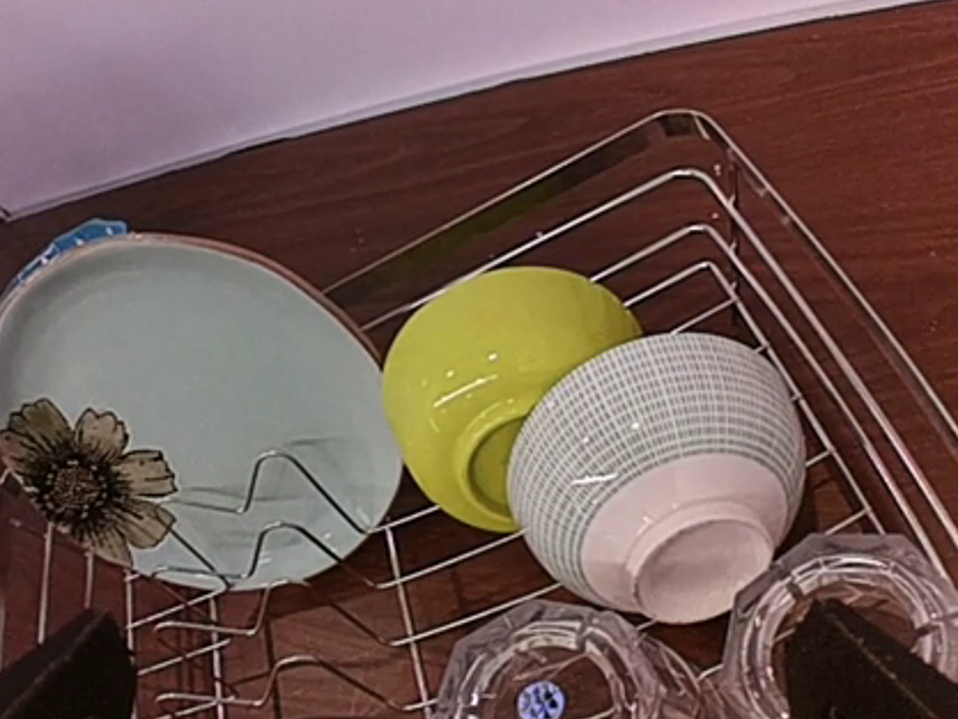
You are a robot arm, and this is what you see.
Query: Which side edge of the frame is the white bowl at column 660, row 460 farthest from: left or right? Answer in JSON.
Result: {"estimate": "left"}
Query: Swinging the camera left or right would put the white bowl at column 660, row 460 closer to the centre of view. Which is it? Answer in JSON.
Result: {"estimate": "right"}
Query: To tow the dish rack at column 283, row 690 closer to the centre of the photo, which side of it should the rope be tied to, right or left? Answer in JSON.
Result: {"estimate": "right"}
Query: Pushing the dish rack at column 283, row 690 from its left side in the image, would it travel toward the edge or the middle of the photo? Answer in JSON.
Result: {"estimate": "the middle"}
